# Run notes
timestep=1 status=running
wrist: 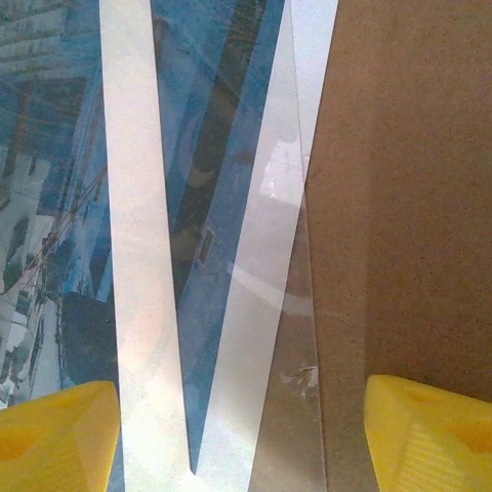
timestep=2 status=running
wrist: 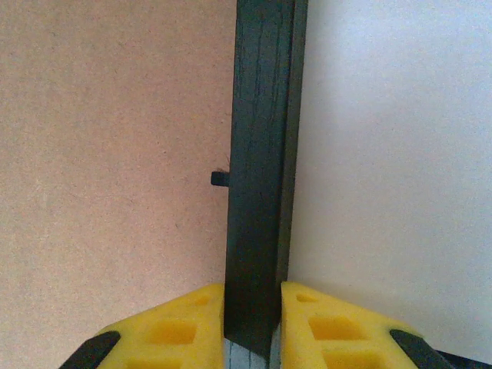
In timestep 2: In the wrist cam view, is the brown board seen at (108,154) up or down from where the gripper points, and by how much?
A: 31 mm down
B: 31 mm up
B: 31 mm up
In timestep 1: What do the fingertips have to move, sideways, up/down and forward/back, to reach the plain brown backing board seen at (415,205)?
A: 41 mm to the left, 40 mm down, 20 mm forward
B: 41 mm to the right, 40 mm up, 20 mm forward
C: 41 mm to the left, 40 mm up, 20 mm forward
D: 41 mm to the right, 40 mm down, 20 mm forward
B: 41 mm to the right, 40 mm up, 20 mm forward
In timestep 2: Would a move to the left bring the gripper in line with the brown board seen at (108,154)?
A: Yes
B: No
A: Yes
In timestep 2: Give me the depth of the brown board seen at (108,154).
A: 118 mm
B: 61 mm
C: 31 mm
A: 118 mm
